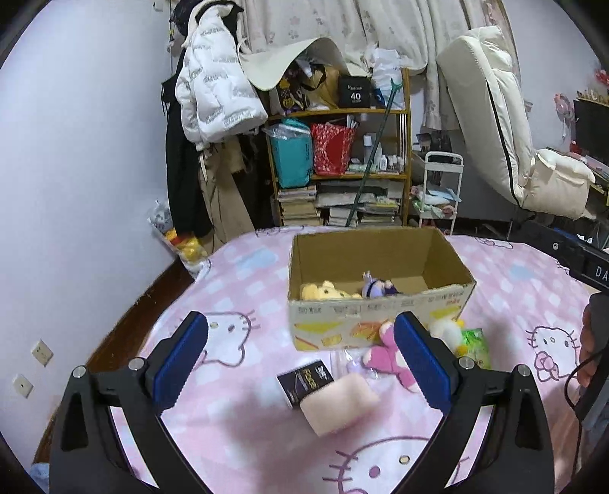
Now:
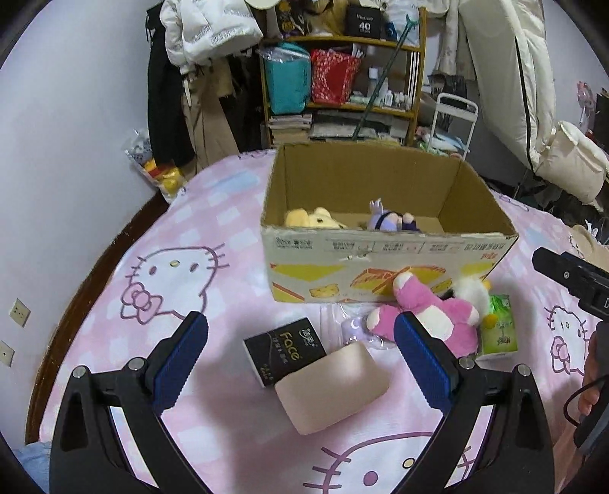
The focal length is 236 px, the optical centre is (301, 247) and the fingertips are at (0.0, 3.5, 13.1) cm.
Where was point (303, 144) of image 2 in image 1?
[310, 235]
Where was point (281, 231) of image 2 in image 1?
[300, 302]
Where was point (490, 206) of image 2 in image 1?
[457, 263]
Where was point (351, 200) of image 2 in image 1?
[350, 272]
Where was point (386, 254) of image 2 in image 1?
[370, 311]
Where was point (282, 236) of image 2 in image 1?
[301, 306]
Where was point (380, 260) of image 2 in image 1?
[367, 316]
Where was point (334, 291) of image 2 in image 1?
[339, 339]
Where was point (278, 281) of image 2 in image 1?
[299, 335]
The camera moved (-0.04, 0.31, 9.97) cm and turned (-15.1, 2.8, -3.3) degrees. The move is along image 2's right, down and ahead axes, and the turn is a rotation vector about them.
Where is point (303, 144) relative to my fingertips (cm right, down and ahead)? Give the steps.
Same point in image 1: (310, 235)
Lens distortion: too large to triangulate
Estimated depth ≈ 24.7 cm
Right of the camera ≈ 0.2 cm
Down from the camera ≈ -11.6 cm
Offset = (right, down, depth) - fingertips = (0.2, -11.6, 24.7) - (0.0, 3.5, 13.1) = (0.2, -15.1, 11.6) cm
Is that point where the fingertips would close? no
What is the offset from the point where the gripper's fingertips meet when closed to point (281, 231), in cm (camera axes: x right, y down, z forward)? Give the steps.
Same point in image 1: (300, 302)
Lens distortion: small
Without the rotation = (300, 302) rotated by (15.1, -2.8, 3.3) degrees = (287, 238)
Disparity in y = 238 - 231 = 7 px, too small to triangulate
Estimated depth ≈ 15.7 cm
Right of the camera = (x - centre x) · depth / focal length = (281 - 301) · 15.7 / 236 = -1.3 cm
Down from the camera = (y - centre y) · depth / focal length = (231 - 247) · 15.7 / 236 = -1.1 cm
Offset = (right, down, depth) - fingertips = (-1.3, -1.1, 15.7) - (0.0, 3.5, 13.1) = (-1.3, -4.6, 2.6) cm
Is that point where the fingertips would close? no
